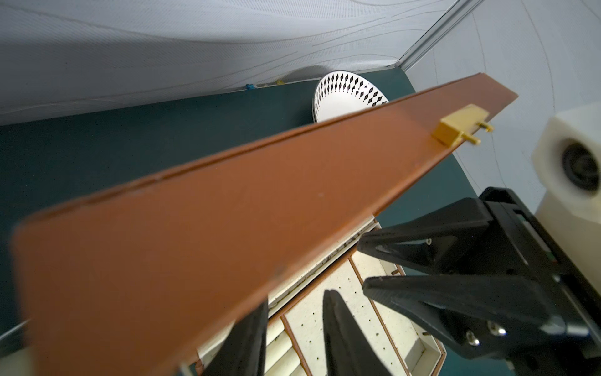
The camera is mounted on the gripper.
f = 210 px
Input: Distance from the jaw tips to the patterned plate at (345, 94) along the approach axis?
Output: Along the gripper's pointing direction, the patterned plate at (345, 94) lies ahead of the fingertips by 0.357 m.
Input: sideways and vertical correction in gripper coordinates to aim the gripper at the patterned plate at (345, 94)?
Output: Aligning the claw with the patterned plate at (345, 94) in gripper coordinates takes 0.090 m to the right and 0.047 m up.
